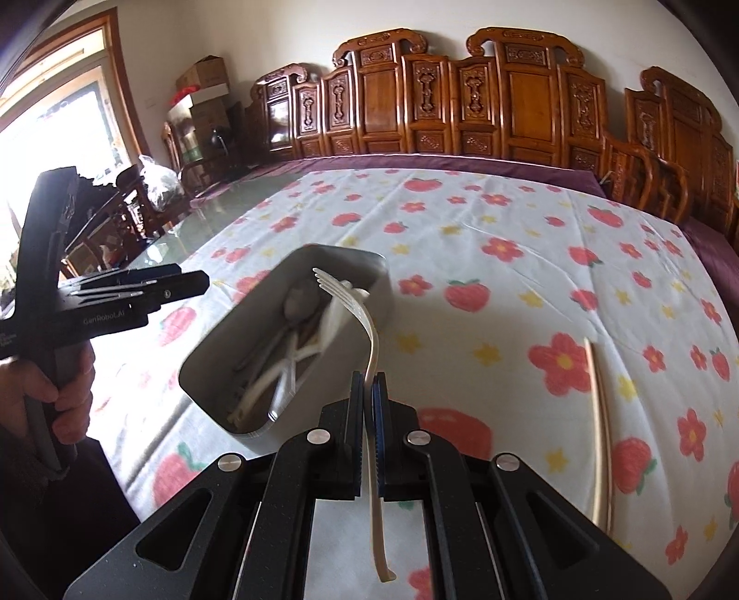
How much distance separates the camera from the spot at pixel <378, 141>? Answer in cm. 122.8
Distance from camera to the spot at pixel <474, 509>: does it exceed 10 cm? nope
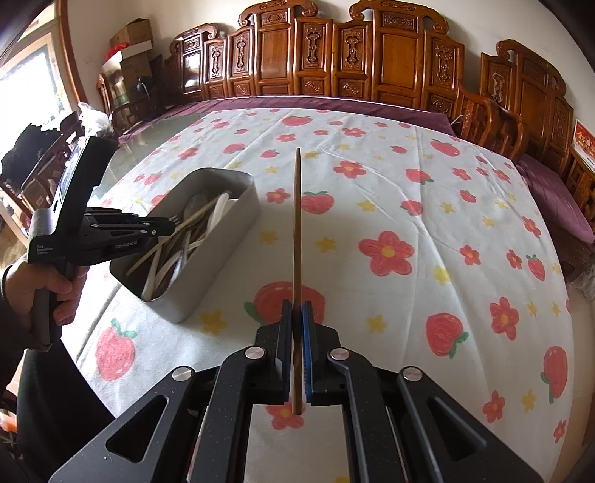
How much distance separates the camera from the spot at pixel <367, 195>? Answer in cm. 33.5
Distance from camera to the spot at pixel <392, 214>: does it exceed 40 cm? nope
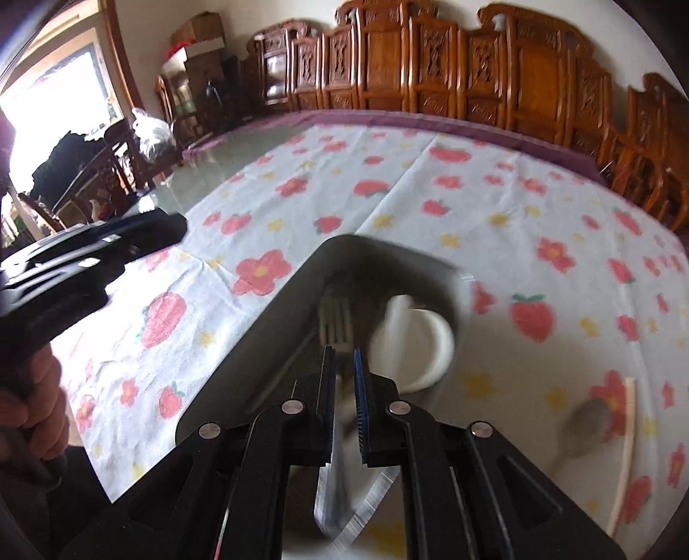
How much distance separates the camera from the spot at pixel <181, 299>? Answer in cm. 27.6
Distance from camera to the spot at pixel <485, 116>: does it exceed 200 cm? nope
